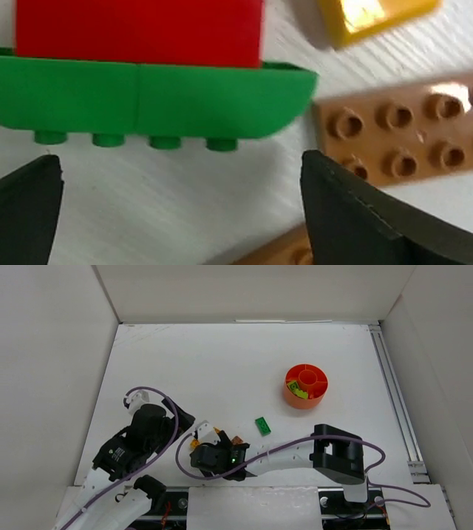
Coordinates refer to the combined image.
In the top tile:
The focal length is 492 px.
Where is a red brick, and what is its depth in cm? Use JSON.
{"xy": [140, 23], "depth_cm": 12.4}
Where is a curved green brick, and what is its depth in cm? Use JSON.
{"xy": [132, 94], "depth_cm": 12.7}
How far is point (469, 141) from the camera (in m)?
0.158
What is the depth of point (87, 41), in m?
0.125
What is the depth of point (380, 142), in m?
0.156
